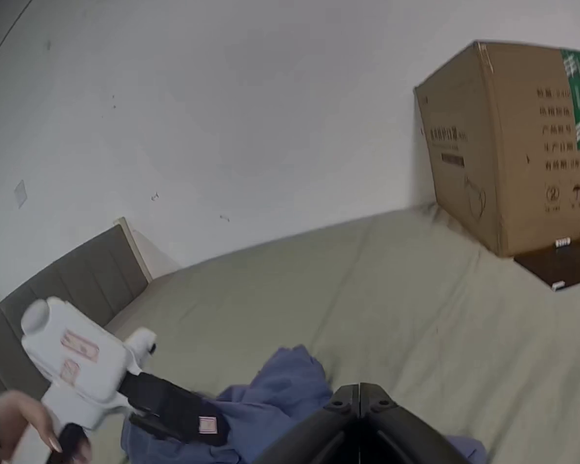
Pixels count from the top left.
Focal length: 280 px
Give the depth of the point at [457, 300] relative to the camera. Answer: 43.1 centimetres
I want to know how far the point at [460, 147] is from the camera. Answer: 64.7 centimetres
Estimate how far from the lens the point at [364, 229] is. Answer: 98.7 centimetres
Camera distance of the point at [172, 213]? Answer: 133.7 centimetres
Out of the point at [440, 105] and the point at [447, 354], which one is the farther away? Answer: the point at [440, 105]
How far from the camera would you say the point at [550, 441] is? Answer: 13.5 centimetres
What distance is there between the point at [460, 147] and the point at [440, 105]? Answer: 17.7 centimetres
